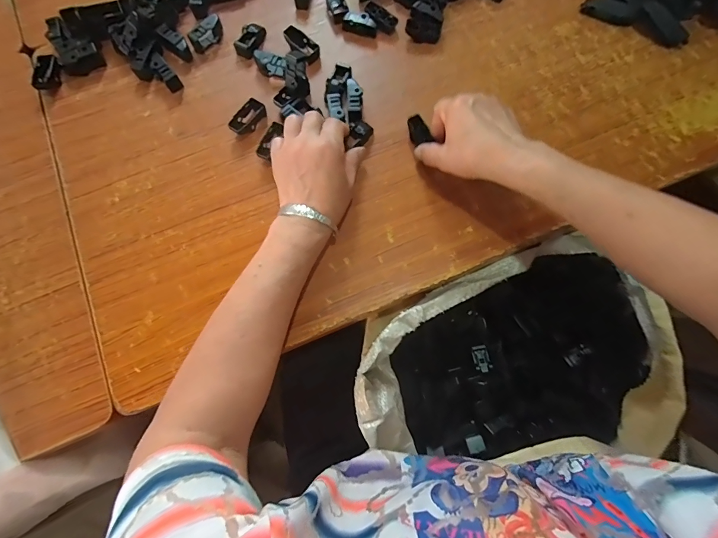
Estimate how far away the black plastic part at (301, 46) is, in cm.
47.4
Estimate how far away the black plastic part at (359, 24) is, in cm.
48.1
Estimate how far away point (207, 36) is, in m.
0.468
